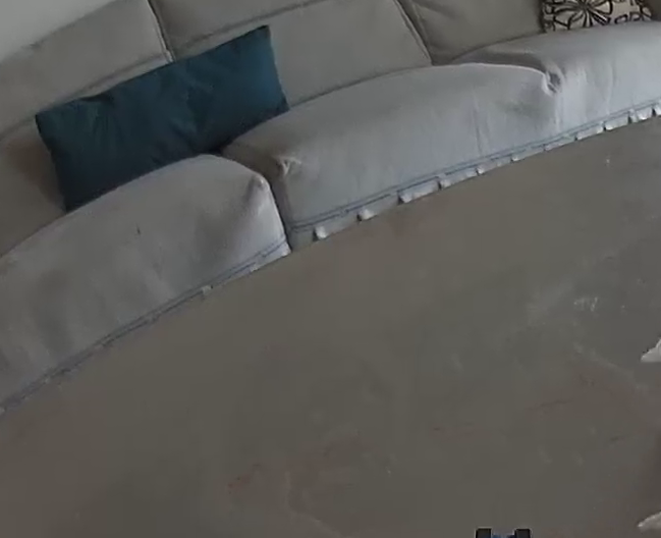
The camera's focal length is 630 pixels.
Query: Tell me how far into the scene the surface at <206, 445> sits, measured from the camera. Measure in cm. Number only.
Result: 43.8
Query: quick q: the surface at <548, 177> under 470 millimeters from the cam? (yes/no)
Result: No.
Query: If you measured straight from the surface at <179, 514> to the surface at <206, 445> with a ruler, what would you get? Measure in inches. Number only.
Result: 2.6
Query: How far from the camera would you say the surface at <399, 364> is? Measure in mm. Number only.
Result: 445
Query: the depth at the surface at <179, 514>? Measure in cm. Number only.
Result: 38.1
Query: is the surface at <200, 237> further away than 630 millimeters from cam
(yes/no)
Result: Yes.
